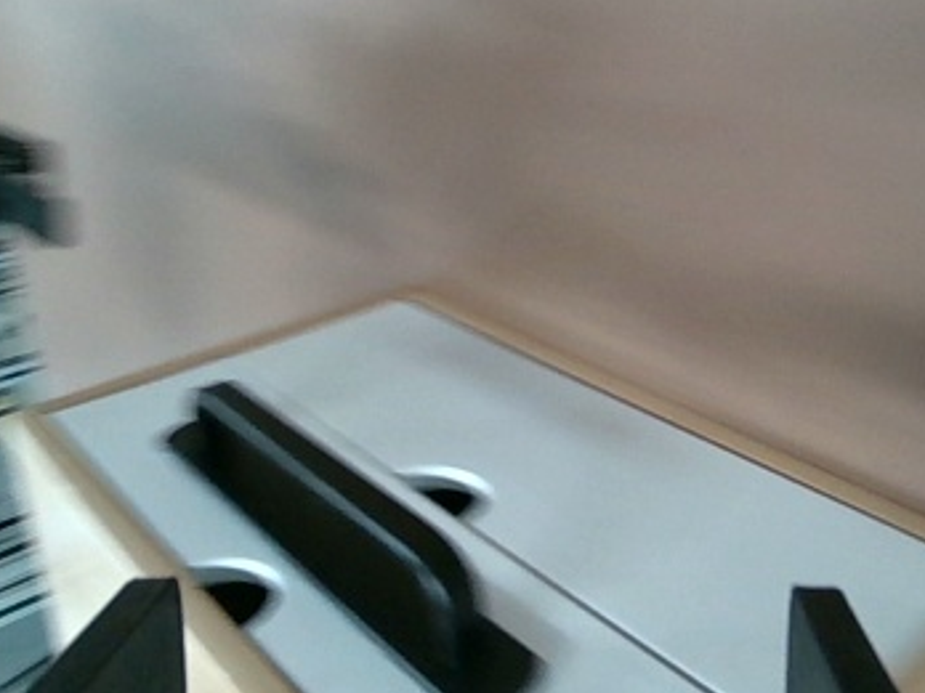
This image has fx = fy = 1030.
Question: Please report the distance between the fingertips and the black bar seen at 346,537.
Answer: about 5.6 in

